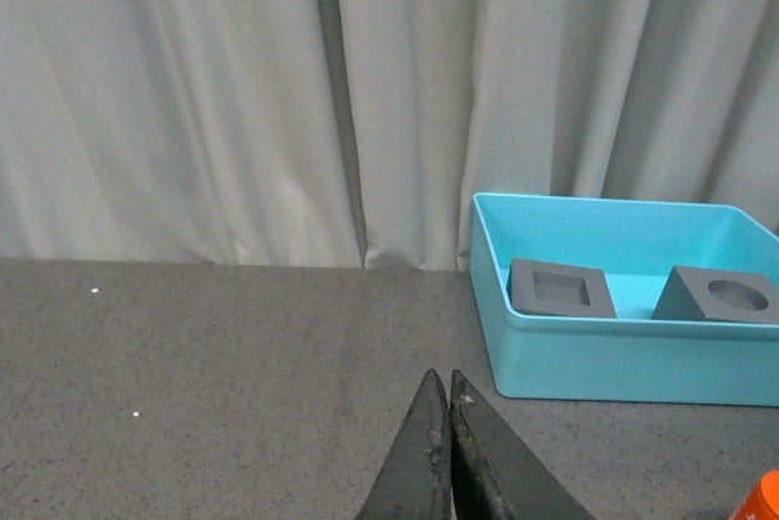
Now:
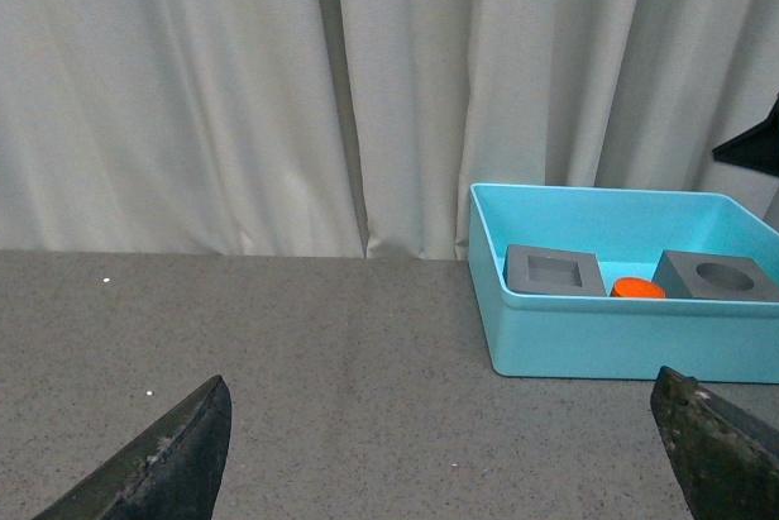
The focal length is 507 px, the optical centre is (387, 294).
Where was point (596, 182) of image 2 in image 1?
[604, 190]
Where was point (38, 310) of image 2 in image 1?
[22, 322]
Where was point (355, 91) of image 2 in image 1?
[355, 97]
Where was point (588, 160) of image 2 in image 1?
[596, 169]
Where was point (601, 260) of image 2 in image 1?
[608, 273]
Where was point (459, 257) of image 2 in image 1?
[461, 268]
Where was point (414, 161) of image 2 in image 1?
[415, 169]
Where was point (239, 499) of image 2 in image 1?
out of view
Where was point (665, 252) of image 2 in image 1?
[675, 268]
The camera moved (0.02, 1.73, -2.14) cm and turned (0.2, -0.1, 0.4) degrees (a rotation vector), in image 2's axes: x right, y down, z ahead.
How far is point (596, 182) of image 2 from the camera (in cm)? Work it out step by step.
Match in image 1: (604, 190)
Lens distortion: small
Corrected for the turn = (604, 190) rotated by (-0.2, 0.1, -0.4) degrees = (604, 190)
Parallax in x = 604 - 596 = 8 px, too small to triangulate
Depth ≈ 64.0 cm
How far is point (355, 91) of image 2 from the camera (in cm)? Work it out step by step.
Match in image 1: (355, 97)
Lens distortion: small
Corrected for the turn = (355, 97) rotated by (-0.2, 0.1, -0.4) degrees = (355, 99)
Parallax in y = 99 - 91 = 8 px, too small to triangulate
Depth ≈ 52.7 cm
